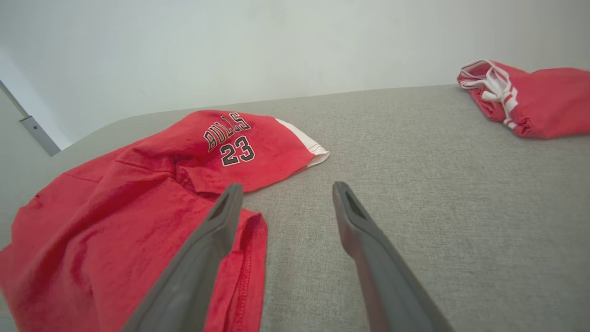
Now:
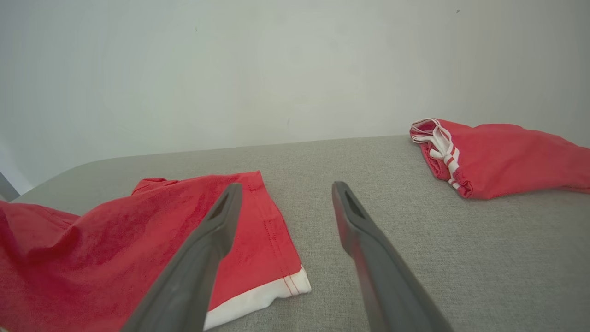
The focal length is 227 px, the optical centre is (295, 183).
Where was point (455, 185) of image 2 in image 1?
[511, 125]
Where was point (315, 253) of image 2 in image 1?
[362, 183]
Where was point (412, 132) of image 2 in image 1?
[460, 78]
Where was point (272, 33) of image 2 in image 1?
out of view
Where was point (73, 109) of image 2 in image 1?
[107, 66]
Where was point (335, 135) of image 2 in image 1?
[370, 89]
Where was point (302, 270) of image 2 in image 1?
hidden
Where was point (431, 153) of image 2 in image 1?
[484, 96]
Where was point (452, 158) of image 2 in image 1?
[510, 95]
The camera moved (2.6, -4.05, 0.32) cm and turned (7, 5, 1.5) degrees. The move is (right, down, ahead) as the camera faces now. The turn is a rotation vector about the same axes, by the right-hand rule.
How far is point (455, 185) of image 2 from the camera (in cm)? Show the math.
Match in image 1: (511, 125)
Lens distortion: too large to triangulate
Depth ~ 25.5 cm
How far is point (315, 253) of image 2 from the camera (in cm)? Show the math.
Match in image 1: (362, 183)
Lens distortion: small
With the camera's turn undone = (362, 183) rotated by (-7, -5, -1.5) degrees = (342, 209)
Parallax in y = 209 - 253 = -44 px
Pixels from centre = 209 - 183 = 26 px
Depth = (focal length * move down - pixels from centre * move ahead) / parallax = (227 * (-4.05) - 26 * 0.32) / (-44) = (-919.35 - 8.32) / (-44) = -927.67 / (-44) = 21.1 cm
